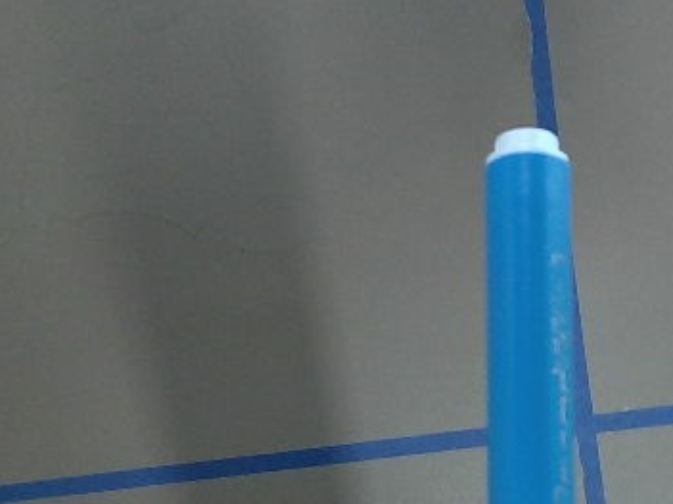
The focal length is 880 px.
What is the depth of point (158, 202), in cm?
47.4
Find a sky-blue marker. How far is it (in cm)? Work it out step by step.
Location: (530, 313)
Edge pixels: (489, 439), (571, 438)
Size in the image = sqrt((571 - 489)**2 + (439 - 438)**2) = 82 px
Actual size ~ 1.4 cm
Depth = focal length * actual size / size in the image = 880 * 1.4 / 82 = 15.0 cm
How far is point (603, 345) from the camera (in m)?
0.463
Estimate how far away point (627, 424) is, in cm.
46.5
